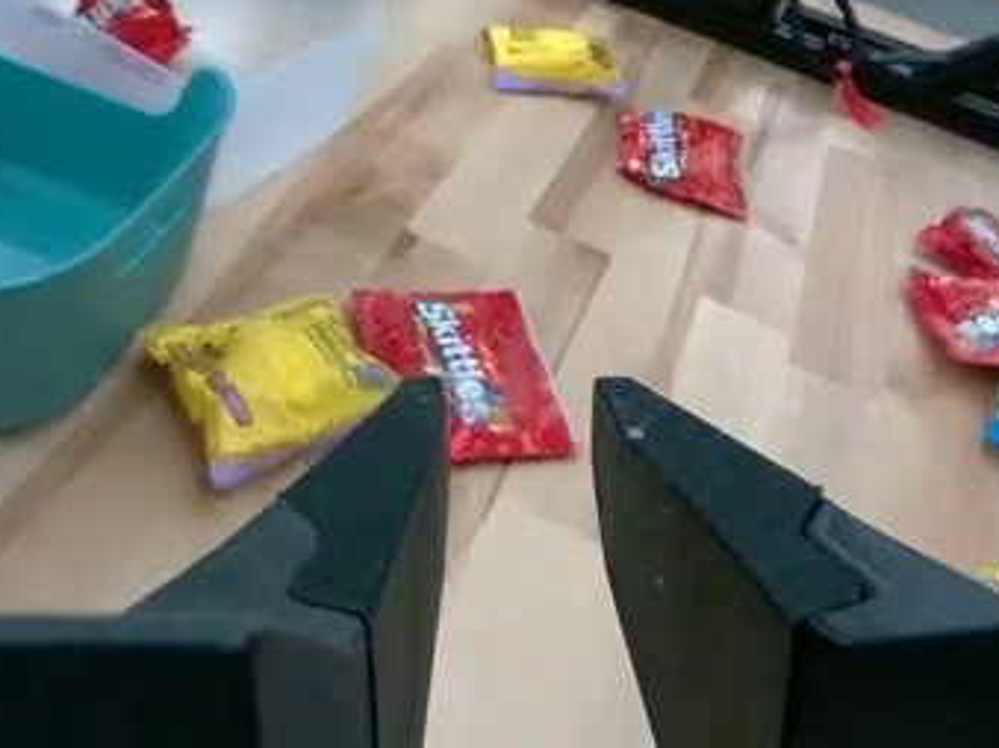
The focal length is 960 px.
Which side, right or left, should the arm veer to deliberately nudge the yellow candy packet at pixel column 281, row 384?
left

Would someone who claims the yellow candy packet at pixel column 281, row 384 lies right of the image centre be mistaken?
yes

